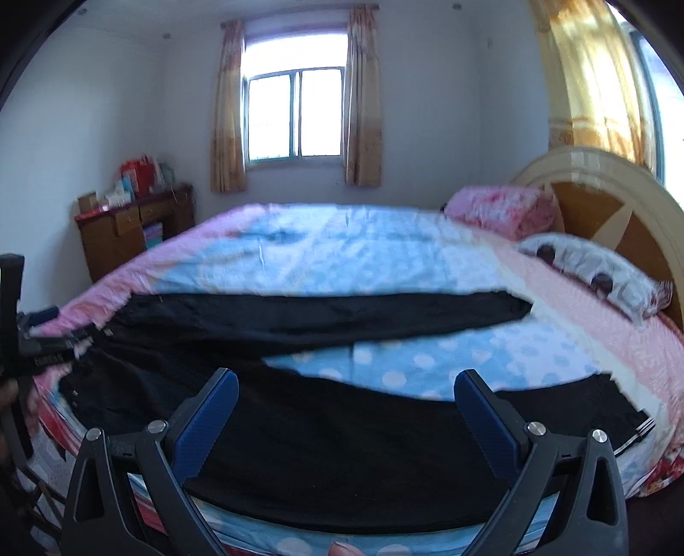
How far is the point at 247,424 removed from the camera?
10.02 inches

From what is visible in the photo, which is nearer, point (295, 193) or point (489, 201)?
point (489, 201)

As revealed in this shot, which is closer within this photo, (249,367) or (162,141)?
(249,367)

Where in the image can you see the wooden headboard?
(608, 201)

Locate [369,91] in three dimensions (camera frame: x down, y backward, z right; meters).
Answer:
(-1.748, -1.767, 0.213)

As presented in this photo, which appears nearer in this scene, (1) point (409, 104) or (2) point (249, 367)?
(2) point (249, 367)

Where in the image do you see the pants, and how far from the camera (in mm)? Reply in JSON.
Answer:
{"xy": [342, 449], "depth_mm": 232}

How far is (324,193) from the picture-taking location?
2307mm

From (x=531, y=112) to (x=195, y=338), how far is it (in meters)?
2.043

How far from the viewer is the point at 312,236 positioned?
92.8 cm

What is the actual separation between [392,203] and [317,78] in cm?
146.1

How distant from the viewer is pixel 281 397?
0.935 ft

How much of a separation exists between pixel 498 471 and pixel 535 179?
1.737 m

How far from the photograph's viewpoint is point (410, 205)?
2.292 m

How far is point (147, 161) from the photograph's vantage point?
1.816m

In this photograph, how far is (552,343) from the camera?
33.9 cm

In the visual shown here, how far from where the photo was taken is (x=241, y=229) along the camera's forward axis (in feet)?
3.347

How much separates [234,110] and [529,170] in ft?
8.183

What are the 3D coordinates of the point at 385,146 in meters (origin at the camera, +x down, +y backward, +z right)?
(-1.317, -2.076, 0.371)
